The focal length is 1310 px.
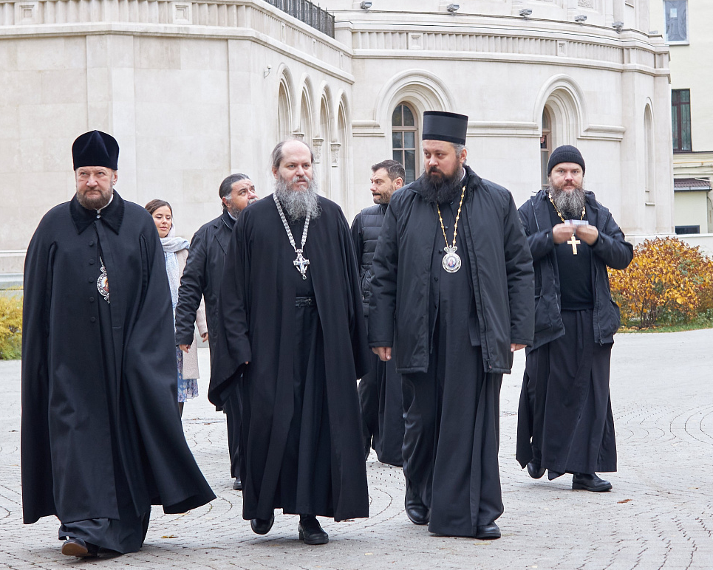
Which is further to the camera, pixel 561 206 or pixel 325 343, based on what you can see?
pixel 561 206

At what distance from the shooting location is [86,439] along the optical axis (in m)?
6.51

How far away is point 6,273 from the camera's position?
21.3 meters

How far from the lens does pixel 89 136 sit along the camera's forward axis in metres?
6.90

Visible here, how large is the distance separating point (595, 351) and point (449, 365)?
1927mm

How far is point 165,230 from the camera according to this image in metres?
10.3

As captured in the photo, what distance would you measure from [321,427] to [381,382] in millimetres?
2557

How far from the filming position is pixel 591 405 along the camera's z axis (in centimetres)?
855

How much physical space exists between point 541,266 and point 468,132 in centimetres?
2482

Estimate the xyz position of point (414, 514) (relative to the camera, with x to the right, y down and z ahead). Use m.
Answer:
(0.33, 1.29, 7.35)

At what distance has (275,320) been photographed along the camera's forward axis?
6.97 m

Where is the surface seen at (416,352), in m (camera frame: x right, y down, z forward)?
(0.32, 0.37, 7.10)

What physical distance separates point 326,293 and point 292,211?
503 mm

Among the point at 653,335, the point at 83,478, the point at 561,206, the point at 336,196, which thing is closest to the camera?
the point at 83,478

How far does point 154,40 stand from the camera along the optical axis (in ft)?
70.7

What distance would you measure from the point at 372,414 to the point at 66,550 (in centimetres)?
384

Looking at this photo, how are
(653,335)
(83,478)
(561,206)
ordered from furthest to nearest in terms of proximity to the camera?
(653,335) → (561,206) → (83,478)

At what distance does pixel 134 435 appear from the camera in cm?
662

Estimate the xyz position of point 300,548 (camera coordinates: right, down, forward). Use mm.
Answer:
(-287, 1352, 6709)

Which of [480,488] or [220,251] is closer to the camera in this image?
[480,488]

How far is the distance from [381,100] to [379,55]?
1.13 m

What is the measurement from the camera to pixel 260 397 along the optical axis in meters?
6.85

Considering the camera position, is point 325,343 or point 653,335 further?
point 653,335
